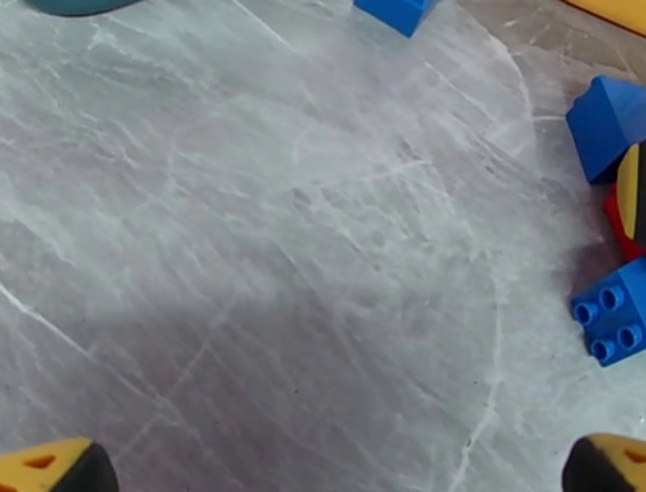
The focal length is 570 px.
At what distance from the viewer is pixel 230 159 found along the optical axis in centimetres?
19.8

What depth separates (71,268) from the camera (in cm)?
16.8

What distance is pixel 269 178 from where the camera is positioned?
199 mm

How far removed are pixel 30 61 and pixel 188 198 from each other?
9.1 centimetres

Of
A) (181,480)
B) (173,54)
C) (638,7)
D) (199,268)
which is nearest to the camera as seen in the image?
(181,480)

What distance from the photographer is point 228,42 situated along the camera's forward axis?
21.9 cm

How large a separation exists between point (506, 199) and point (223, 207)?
0.11 meters

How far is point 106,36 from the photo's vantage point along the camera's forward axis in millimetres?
207

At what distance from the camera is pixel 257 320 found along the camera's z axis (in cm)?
17.7

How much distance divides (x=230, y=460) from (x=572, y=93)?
23.4 cm

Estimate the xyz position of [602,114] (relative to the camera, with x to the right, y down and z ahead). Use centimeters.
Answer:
(12.4, -5.6, 22.4)

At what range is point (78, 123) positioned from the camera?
18.8 cm

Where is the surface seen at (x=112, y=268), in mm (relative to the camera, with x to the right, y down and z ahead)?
(-67, 8, 172)

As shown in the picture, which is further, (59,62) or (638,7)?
(638,7)

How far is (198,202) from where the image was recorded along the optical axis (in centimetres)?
18.8

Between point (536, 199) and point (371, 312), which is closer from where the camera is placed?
point (371, 312)

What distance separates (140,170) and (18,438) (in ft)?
0.33

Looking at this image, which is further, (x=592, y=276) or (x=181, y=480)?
(x=592, y=276)

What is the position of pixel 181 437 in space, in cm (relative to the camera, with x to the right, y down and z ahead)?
(-4.2, 5.7, 15.7)

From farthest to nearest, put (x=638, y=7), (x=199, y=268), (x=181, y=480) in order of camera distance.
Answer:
(x=638, y=7) > (x=199, y=268) > (x=181, y=480)

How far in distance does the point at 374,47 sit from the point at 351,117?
4.3 centimetres

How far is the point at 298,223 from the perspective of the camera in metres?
0.19
